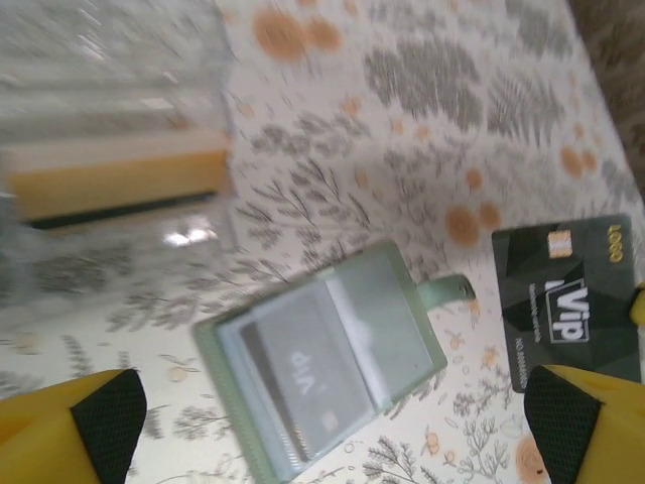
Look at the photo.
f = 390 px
The 3D distance between the black card at (562, 303) and the point at (382, 432) comes to 6.0 inches.
The actual distance between the point at (156, 71) and the point at (349, 140) is close to 5.7 inches.
When the black card at (562, 303) and the point at (382, 432) are compared by camera distance, the farther is the point at (382, 432).
By my estimate, the point at (121, 401) is 3.3 inches from the camera.
Of the point at (349, 140) and the point at (156, 71), the camera is farther from the point at (349, 140).
The z-distance from the camera to the point at (541, 308) is 7.0 inches.
The point at (600, 253) lies at roughly 6.4 inches from the camera.
The point at (22, 170) sits 5.5 inches from the camera.
